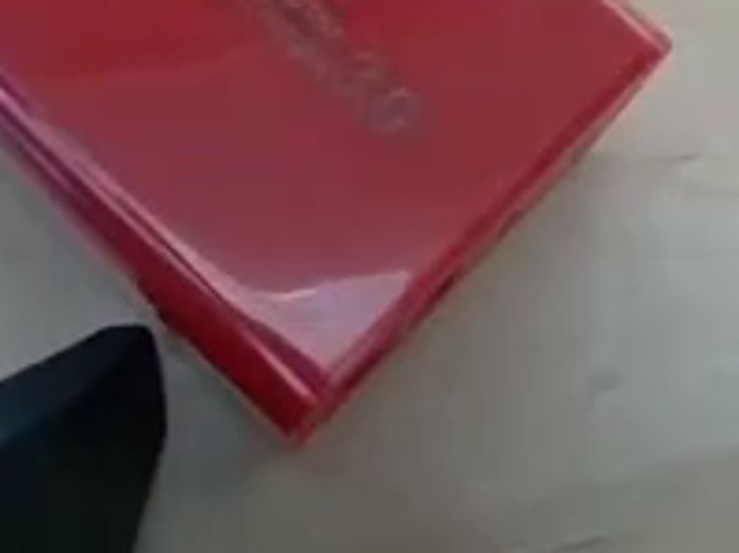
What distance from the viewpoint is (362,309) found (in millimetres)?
83

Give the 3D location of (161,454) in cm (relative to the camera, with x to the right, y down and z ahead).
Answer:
(-1.8, 1.5, 10.8)

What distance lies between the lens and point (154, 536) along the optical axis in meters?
0.107

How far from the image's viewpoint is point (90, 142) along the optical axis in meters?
0.084

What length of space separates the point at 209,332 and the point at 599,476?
44 millimetres

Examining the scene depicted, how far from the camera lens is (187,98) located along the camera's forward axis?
0.280ft

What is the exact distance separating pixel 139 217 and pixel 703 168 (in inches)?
2.28

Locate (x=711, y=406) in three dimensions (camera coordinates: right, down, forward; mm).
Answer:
(32, 12, 111)

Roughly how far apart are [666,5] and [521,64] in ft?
0.124

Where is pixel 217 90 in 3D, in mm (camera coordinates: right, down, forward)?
(-11, -13, 86)

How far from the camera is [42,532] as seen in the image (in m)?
0.086

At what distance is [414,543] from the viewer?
108 millimetres

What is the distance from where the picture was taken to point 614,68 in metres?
0.088

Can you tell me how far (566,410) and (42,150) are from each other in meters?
0.053

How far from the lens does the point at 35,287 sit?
11.0 centimetres

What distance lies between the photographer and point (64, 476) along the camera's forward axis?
0.090 m
